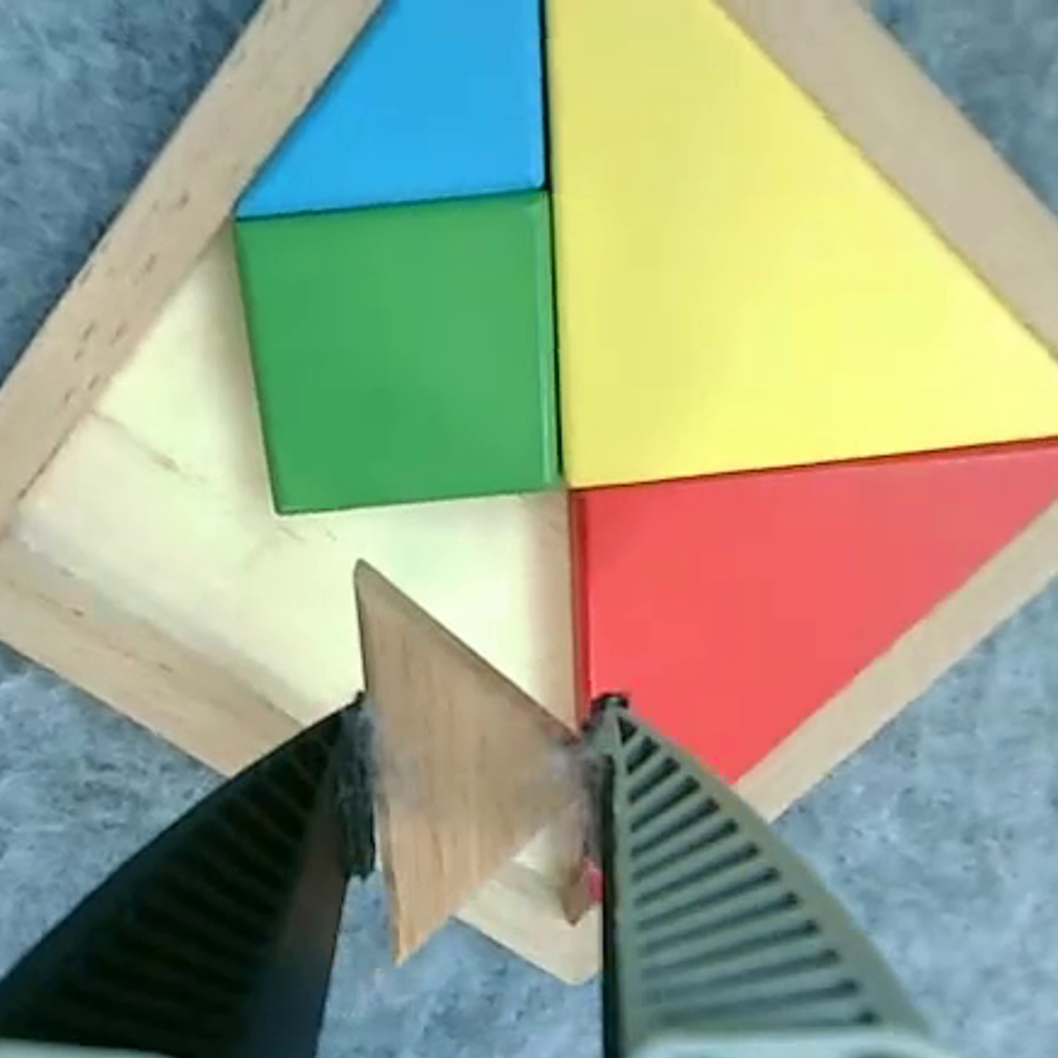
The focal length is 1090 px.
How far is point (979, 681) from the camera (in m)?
0.16
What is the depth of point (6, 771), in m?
0.16
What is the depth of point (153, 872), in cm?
9.9
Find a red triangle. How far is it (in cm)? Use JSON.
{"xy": [795, 584], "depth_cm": 14.4}
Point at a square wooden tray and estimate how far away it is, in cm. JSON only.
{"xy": [71, 364], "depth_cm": 12.8}
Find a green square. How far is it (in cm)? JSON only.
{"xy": [403, 354], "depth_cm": 12.8}
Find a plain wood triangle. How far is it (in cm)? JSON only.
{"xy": [453, 778], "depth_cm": 12.0}
